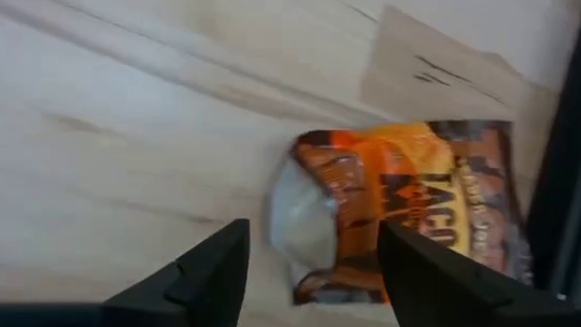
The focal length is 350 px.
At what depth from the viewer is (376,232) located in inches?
4.90

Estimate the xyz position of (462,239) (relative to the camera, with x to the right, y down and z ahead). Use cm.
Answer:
(6.8, 3.0, 13.9)

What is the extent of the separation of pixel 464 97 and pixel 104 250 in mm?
170

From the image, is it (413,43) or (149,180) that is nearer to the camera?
(149,180)

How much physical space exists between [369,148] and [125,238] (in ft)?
0.313

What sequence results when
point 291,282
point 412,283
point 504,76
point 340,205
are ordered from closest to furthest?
point 412,283, point 340,205, point 291,282, point 504,76

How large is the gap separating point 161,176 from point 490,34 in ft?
0.547

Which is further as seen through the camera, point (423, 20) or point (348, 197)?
point (423, 20)

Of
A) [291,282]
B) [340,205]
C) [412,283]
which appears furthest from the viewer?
[291,282]

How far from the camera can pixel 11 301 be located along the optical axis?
117 millimetres

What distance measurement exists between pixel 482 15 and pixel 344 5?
7.3 centimetres

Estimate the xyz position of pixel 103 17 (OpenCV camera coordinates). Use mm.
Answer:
(-66, -52, 123)

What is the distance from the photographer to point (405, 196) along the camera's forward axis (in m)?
0.131

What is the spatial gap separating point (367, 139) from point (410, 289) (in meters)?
0.062

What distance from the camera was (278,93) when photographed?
0.467 ft

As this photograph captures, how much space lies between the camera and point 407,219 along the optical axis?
0.426 ft

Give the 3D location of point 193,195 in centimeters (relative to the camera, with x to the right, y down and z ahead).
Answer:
(-3.7, 1.2, 13.3)

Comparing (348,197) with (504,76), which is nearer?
(348,197)

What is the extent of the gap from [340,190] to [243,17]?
0.077 m

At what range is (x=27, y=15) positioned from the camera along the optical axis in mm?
116

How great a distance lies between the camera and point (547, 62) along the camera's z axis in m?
0.184

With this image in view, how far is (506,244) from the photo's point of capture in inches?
5.97

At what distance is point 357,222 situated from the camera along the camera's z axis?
0.404ft
